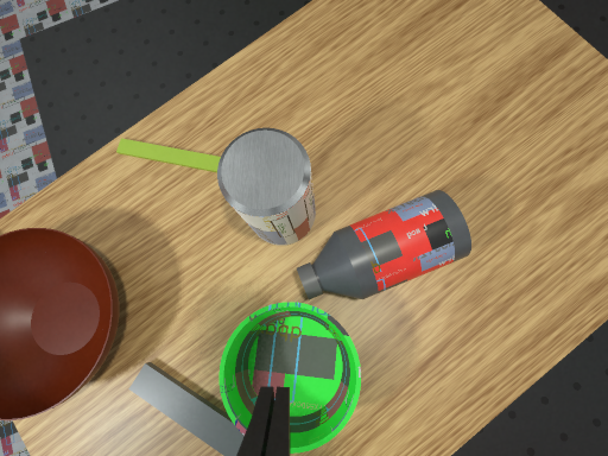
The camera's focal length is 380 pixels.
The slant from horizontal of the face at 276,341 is 0 degrees.
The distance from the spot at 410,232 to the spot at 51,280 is 13.6 in.
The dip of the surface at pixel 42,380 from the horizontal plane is 40 degrees.
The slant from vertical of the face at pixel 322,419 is 9 degrees.
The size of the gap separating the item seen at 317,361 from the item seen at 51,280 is 3.8 in.
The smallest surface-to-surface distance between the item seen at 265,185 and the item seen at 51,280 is 4.9 in.
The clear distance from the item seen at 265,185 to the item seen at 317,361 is 2.2 in.
